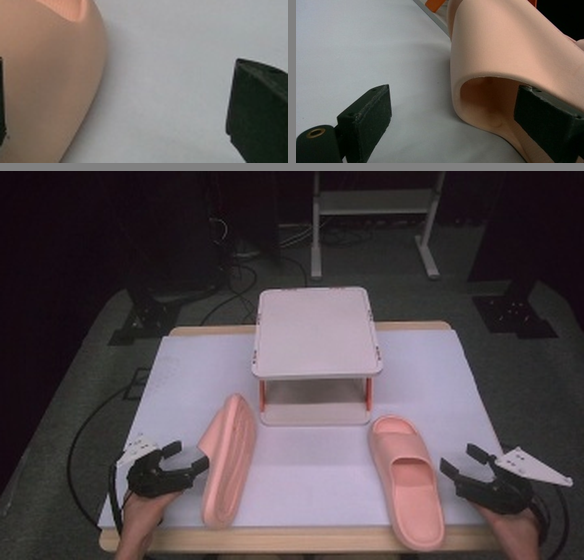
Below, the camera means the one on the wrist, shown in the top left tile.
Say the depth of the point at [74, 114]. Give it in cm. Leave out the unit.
15.5
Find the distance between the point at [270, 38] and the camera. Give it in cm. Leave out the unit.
23.3
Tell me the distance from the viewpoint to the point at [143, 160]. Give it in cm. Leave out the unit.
16.6
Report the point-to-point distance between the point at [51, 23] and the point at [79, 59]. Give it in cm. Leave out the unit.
2.2
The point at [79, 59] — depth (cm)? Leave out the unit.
16.4
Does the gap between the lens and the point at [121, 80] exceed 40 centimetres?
no
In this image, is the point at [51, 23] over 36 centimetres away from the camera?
no
